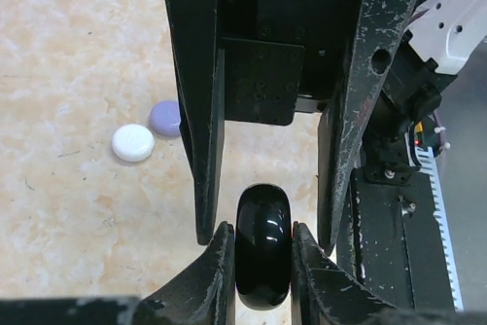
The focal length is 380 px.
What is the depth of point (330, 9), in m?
0.155
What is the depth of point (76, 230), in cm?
41.0
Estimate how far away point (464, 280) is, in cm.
47.6
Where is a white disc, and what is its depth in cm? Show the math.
Location: (133, 139)
Edges: (112, 143), (154, 143)
Size in pixels = 154 − 112 = 42 px
Real size ≈ 4.8 cm
Distance = focal length × real size ÷ size in pixels = 380 × 4.8 ÷ 42 = 43.4 cm
